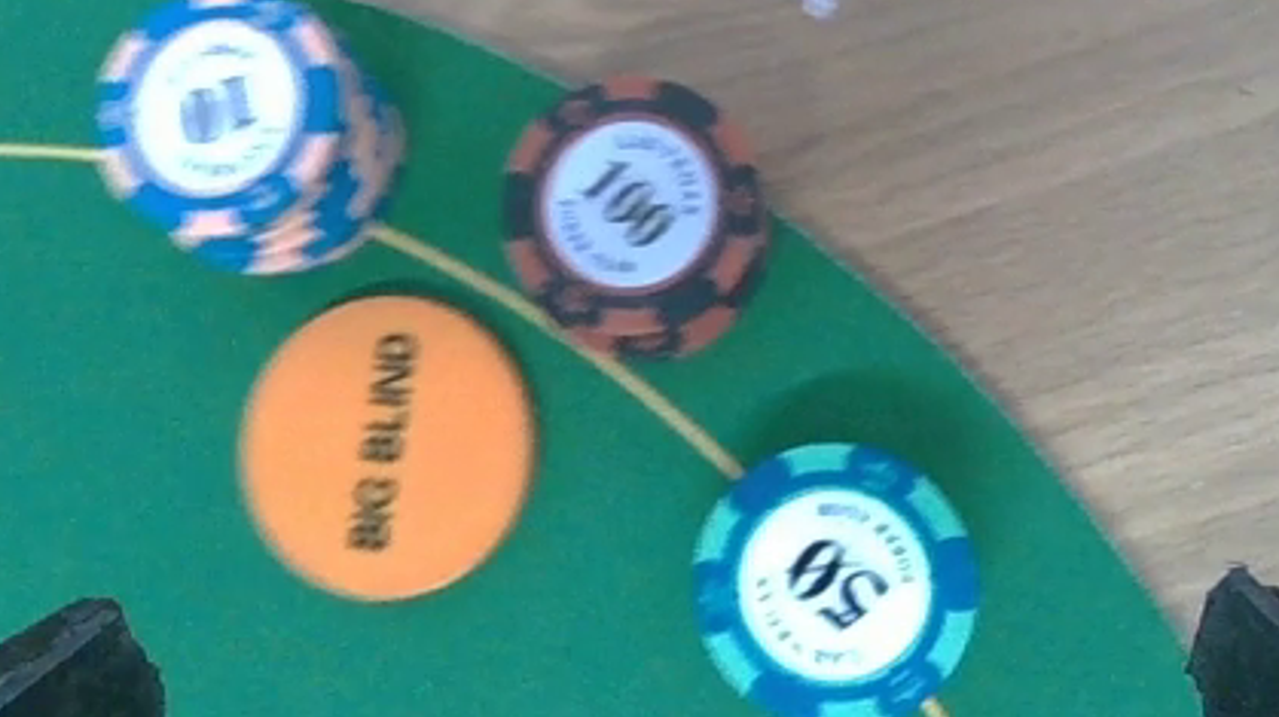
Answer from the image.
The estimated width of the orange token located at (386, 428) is 49 millimeters.
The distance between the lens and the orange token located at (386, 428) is 193 millimeters.
